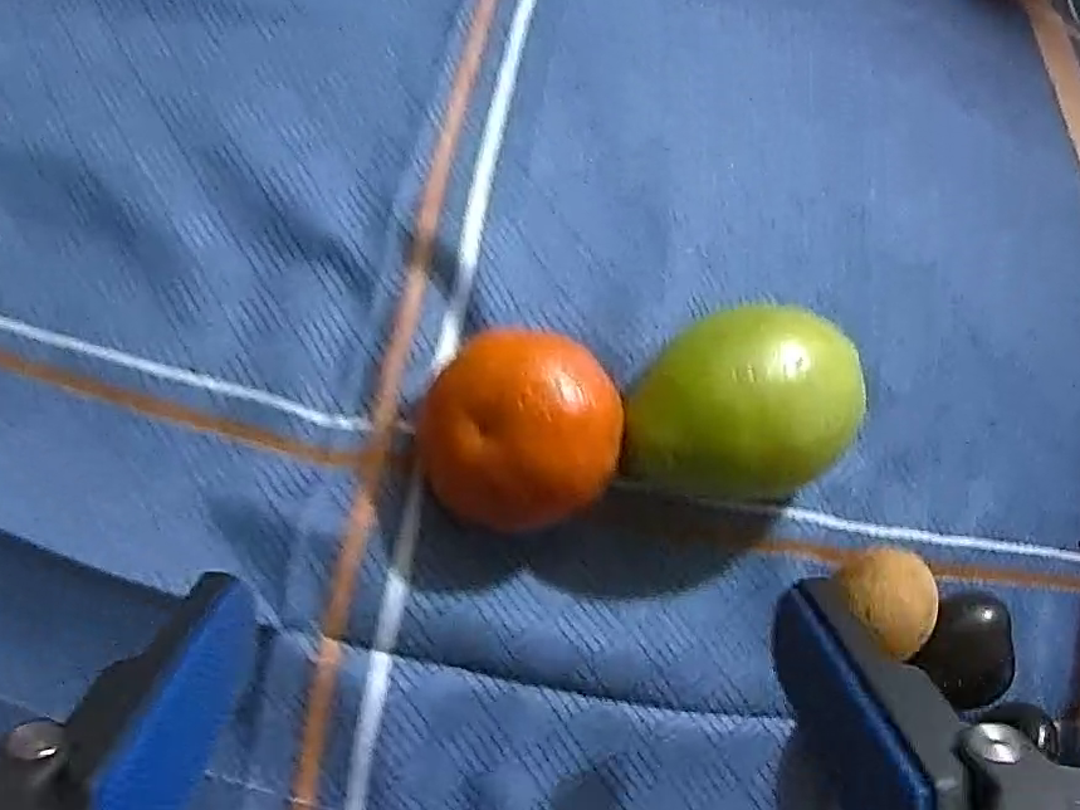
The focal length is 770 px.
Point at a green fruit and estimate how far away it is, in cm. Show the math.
Pixel: (751, 400)
Edge pixels: (741, 498), (751, 306)
Size in the image = sqrt((751 - 741)^2 + (498 - 306)^2) = 192 px
True size ≈ 3.5 cm
Distance = focal length * true size / size in the image = 770 * 3.5 / 192 = 14.0 cm
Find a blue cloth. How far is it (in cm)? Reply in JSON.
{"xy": [94, 117], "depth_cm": 15.7}
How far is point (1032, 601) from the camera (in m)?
0.163
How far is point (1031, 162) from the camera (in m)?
0.202
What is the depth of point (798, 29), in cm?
20.0
